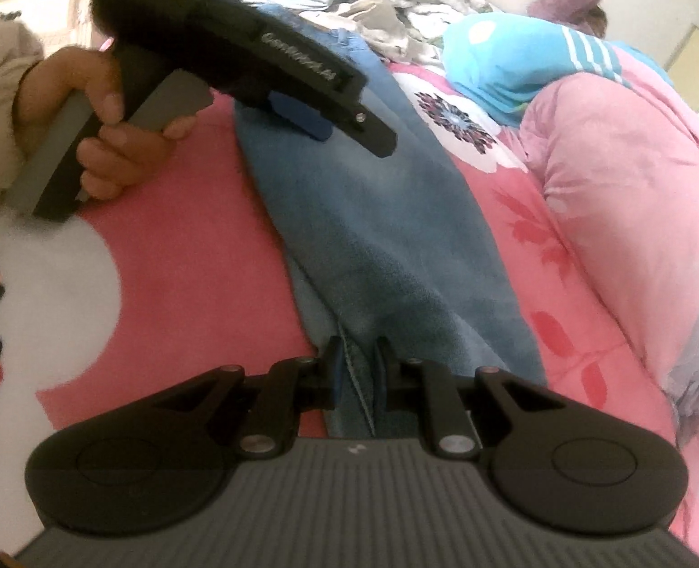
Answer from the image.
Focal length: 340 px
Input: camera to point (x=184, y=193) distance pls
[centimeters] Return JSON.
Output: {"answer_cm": 17.8}
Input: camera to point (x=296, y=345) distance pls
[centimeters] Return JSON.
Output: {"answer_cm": 15.5}
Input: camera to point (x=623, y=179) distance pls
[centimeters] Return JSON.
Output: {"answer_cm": 26.8}
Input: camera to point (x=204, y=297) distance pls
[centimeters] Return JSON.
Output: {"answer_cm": 15.0}
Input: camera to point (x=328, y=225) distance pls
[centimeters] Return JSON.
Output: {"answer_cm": 19.3}
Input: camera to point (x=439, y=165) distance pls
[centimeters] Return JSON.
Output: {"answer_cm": 27.5}
